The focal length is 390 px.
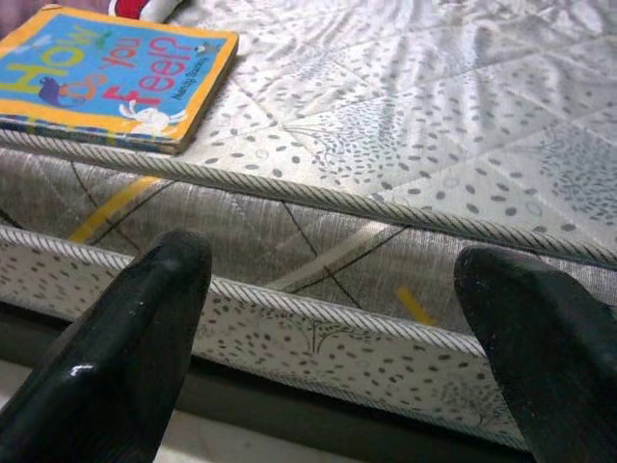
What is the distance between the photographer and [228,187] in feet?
0.806

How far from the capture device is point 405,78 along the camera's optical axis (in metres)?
0.350

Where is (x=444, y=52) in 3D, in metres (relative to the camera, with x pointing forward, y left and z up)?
(0.391, -0.135, 0.181)

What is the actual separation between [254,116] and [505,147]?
0.187 meters

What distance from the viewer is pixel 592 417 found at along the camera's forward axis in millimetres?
57

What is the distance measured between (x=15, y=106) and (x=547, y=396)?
0.346m

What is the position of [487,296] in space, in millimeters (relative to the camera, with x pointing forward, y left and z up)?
(87, -39, -14)

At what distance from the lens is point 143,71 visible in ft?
1.053

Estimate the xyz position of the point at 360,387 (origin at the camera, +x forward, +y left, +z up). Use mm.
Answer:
(324, -41, -127)

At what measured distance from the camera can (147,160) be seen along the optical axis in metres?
0.256

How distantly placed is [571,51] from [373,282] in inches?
13.97

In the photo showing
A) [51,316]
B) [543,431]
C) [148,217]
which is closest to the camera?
[543,431]

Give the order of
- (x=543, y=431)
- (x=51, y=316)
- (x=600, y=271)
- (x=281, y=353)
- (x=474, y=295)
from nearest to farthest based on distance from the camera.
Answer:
(x=543, y=431) → (x=474, y=295) → (x=600, y=271) → (x=281, y=353) → (x=51, y=316)

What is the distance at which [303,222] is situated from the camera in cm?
23.7

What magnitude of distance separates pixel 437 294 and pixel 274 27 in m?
0.350

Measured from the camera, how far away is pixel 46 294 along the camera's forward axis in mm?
337

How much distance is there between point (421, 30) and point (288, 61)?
166mm

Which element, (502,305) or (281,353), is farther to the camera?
(281,353)

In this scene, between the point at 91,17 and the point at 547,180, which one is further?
the point at 91,17

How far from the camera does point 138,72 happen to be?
319 mm

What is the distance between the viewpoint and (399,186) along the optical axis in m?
0.248

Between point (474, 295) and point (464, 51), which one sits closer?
point (474, 295)

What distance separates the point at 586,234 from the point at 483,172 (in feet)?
0.230
